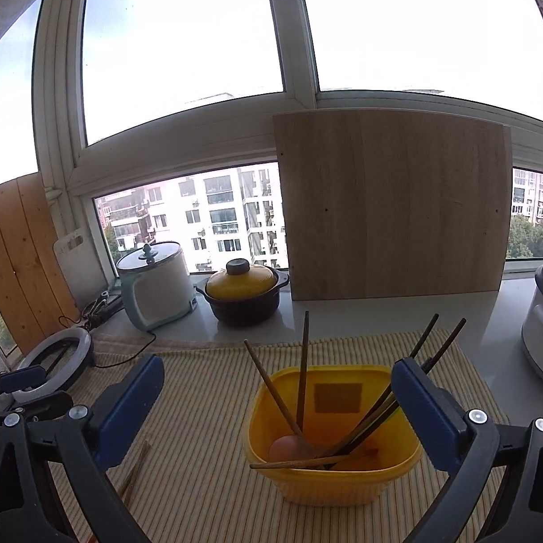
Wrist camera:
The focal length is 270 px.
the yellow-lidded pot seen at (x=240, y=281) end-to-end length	0.14 meters
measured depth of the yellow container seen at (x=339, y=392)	0.26 meters
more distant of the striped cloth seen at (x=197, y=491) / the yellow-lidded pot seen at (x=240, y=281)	The yellow-lidded pot
